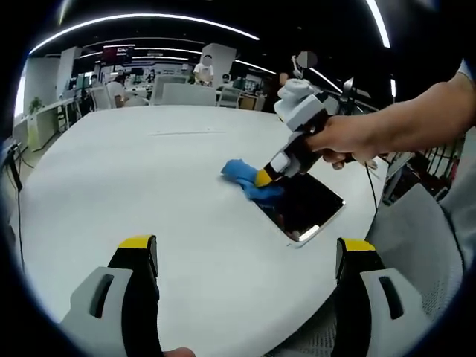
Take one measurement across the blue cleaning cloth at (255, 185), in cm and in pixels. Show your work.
Physical span ≈ 12.5 cm
Edges: (225, 164), (275, 199)
Span in pixels = √((275 - 225)² + (199 - 164)²) = 61 px
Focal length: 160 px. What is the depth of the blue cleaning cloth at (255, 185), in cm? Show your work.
Distance = focal length · physical span / span in pixels = 160 · 12.5 / 61 = 32.8 cm
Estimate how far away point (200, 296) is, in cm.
13.6
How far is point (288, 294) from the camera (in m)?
0.152
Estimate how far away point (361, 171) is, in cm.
64.9
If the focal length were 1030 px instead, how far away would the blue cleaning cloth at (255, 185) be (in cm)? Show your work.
Distance = focal length · physical span / span in pixels = 1030 · 12.5 / 61 = 211.1 cm
